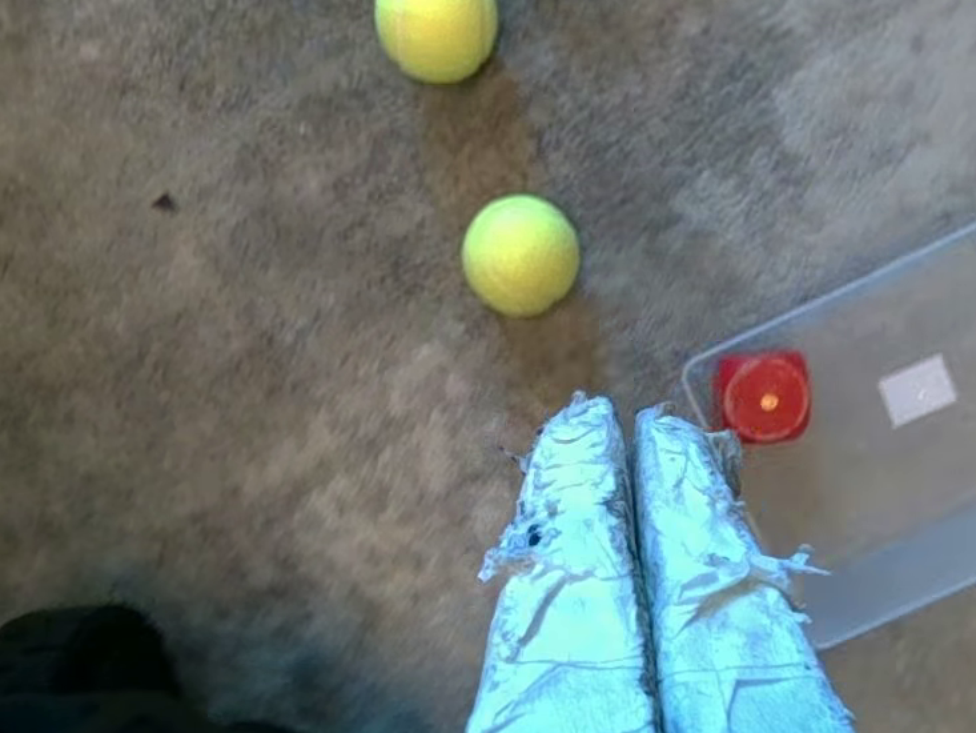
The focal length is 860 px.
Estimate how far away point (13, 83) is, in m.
0.518
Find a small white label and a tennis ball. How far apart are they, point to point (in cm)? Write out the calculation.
Small white label: at (918, 391), depth ≈ 52.2 cm
Tennis ball: at (522, 241), depth ≈ 46.3 cm
Offset across the image ≈ 25.0 cm
Depth offset = 52.2 − 46.3 = 5.9 cm
Total distance = √(offset across the image² + depth offset²) = √(25.0² + 5.9²) = 25.7 cm
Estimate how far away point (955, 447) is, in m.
0.528
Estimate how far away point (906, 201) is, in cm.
50.3
